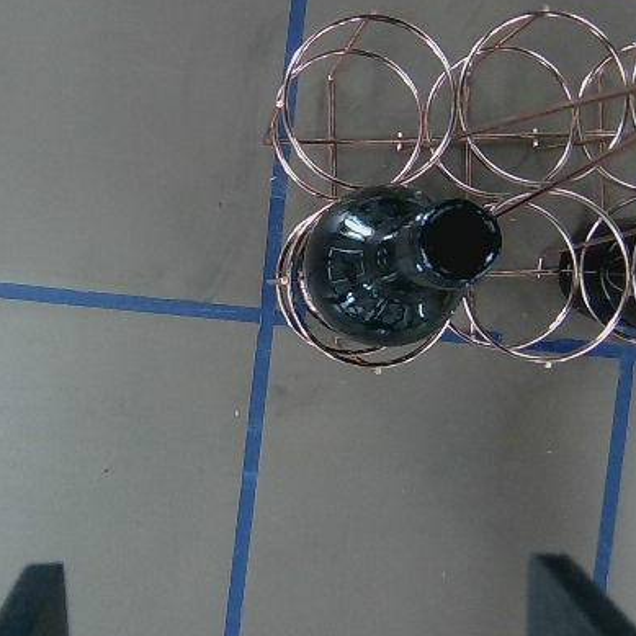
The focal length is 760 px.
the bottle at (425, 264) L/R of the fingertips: Right
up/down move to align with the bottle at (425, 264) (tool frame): 0.062 m up
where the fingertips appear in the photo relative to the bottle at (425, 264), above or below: Below
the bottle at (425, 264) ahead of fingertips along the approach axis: 0.077 m
